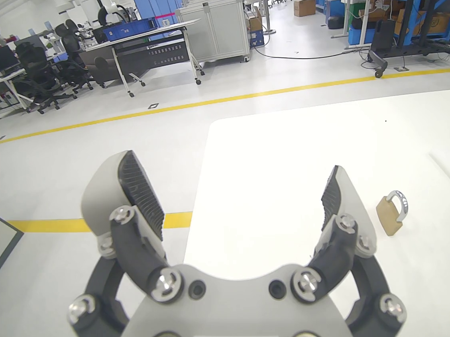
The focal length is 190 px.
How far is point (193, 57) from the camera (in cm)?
275.2
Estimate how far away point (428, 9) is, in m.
1.78
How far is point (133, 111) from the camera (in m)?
2.47
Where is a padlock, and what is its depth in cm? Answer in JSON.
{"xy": [388, 217], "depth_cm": 25.4}
